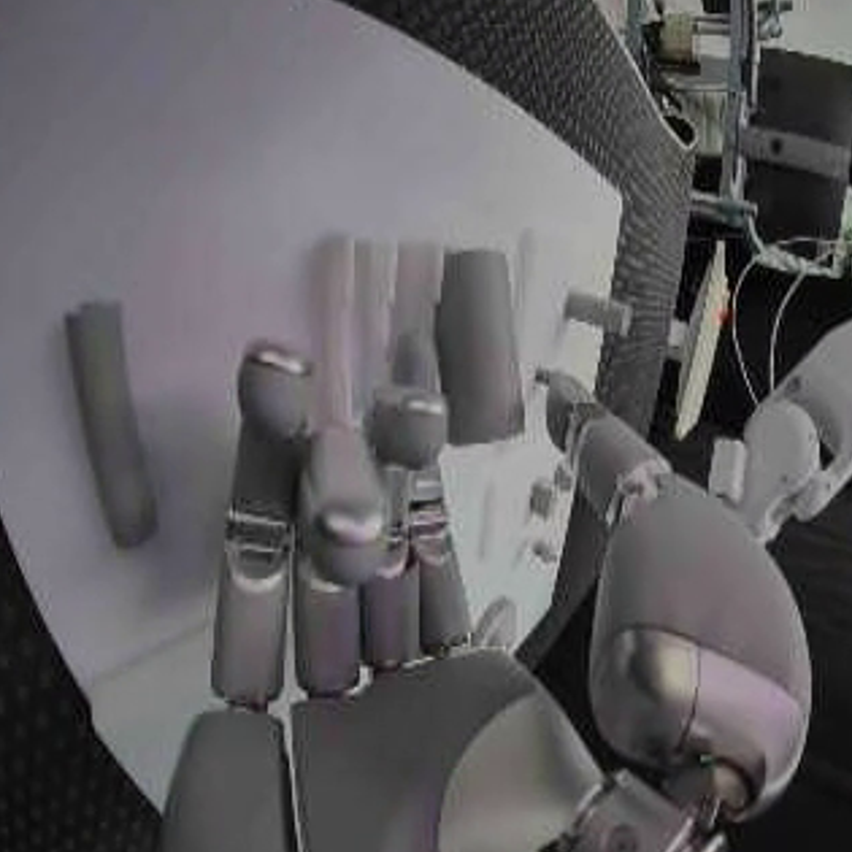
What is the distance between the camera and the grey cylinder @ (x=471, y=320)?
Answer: approx. 12.7cm
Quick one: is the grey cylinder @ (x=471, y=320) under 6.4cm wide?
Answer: yes
